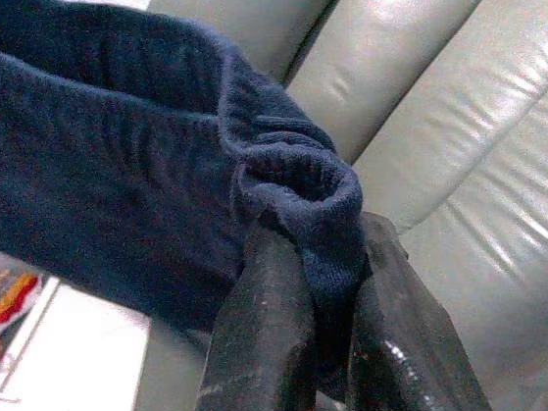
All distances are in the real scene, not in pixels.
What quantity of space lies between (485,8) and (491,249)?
474 millimetres

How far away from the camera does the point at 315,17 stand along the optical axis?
0.814 m

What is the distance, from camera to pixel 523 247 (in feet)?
1.347

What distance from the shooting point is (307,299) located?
6.2cm

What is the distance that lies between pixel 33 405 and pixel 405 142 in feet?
2.750

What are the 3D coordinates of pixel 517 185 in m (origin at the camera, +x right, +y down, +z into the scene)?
(0.279, -0.022, 0.441)

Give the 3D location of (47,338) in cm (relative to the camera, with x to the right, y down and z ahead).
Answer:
(-48.7, 28.7, 87.1)

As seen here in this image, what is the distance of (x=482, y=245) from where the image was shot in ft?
1.459

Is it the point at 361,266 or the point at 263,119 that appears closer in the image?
the point at 361,266

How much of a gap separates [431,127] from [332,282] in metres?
0.626

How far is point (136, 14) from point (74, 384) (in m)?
0.903

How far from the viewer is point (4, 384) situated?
2.500 feet

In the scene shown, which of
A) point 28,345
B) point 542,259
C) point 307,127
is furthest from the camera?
point 28,345

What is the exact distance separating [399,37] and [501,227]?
455mm

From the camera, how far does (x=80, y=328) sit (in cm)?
93.2

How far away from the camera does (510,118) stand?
516 mm

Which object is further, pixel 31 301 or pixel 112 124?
pixel 31 301

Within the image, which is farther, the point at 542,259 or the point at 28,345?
the point at 28,345

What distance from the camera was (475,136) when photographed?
54.9 cm

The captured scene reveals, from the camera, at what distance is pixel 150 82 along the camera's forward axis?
0.126 m

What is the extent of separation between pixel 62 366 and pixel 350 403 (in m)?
0.954

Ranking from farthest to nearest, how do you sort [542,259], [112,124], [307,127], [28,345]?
1. [28,345]
2. [542,259]
3. [112,124]
4. [307,127]

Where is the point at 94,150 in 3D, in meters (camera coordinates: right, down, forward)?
(-0.060, -0.018, 0.136)
